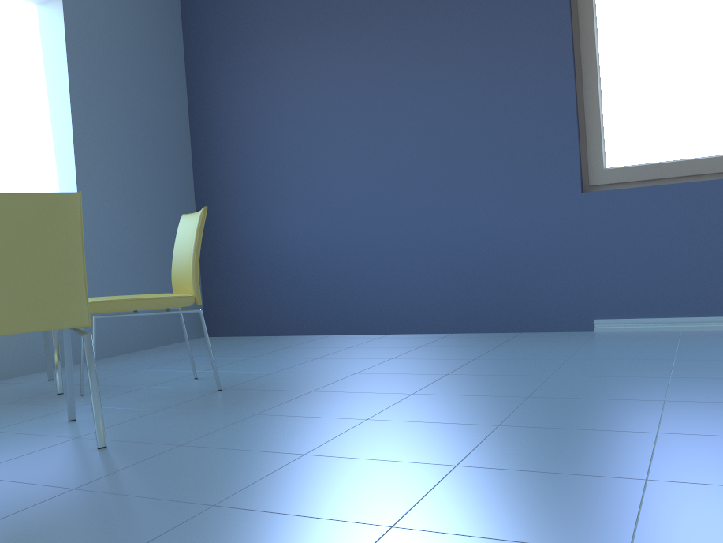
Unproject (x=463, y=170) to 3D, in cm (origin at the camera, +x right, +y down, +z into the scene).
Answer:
(56, -55, 384)

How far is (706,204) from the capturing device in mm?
3324

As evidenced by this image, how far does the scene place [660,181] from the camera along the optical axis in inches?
136

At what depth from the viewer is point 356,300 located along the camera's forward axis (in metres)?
4.17

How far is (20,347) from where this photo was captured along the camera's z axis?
343 cm

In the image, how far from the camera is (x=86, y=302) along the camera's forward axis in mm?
1934

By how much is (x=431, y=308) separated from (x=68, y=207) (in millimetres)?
2439

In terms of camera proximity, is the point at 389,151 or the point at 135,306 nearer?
the point at 135,306

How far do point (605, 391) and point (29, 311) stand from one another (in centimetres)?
168

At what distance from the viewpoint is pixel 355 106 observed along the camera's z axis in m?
4.11

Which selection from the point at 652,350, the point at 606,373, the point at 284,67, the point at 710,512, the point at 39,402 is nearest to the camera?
the point at 710,512

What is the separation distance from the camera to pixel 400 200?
4012mm

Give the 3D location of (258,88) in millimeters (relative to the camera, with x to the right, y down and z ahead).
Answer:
(-651, -1151, 4400)

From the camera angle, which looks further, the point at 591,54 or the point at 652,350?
the point at 591,54

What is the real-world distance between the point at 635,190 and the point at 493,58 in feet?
3.34

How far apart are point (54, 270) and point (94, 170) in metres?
2.21

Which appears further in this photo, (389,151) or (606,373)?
(389,151)

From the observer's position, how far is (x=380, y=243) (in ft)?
13.4

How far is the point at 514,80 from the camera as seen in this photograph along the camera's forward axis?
3691mm

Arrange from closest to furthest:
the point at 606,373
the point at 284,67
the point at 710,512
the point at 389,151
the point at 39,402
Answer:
the point at 710,512, the point at 606,373, the point at 39,402, the point at 389,151, the point at 284,67

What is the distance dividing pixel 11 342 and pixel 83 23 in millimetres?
1807

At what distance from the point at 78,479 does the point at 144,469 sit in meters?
0.15

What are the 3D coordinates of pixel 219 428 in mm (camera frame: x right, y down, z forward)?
(-415, 458, 2050)
